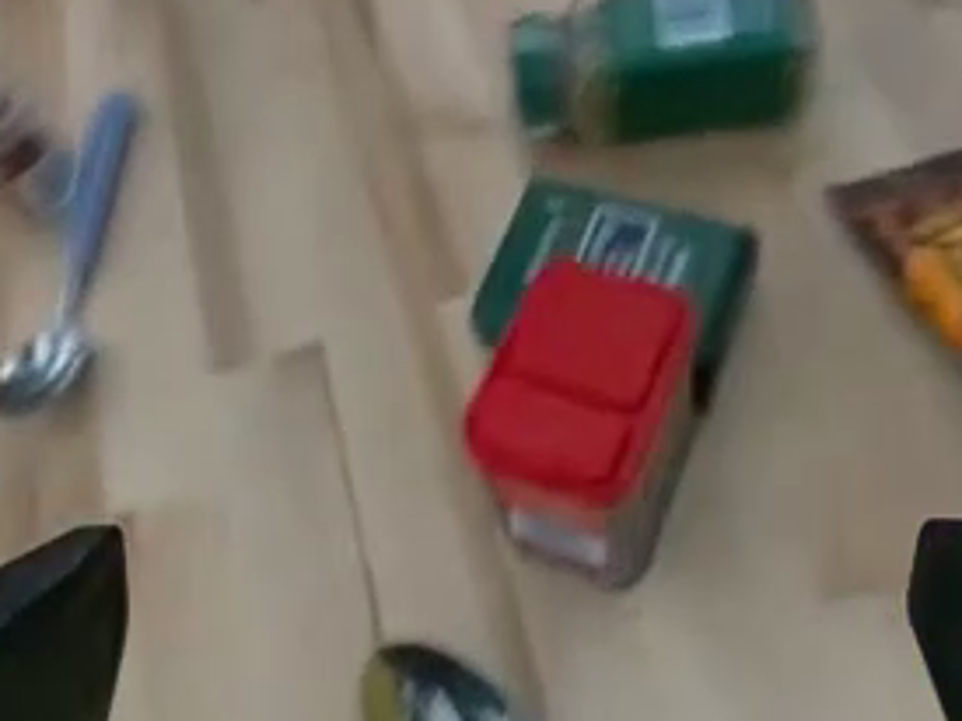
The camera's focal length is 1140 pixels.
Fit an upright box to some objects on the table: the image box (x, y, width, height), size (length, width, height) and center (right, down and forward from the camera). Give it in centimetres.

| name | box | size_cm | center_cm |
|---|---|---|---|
| red spice container | [465, 259, 231, 329] | [6.8, 5.0, 8.2] | [3.4, 2.6, 33.3] |

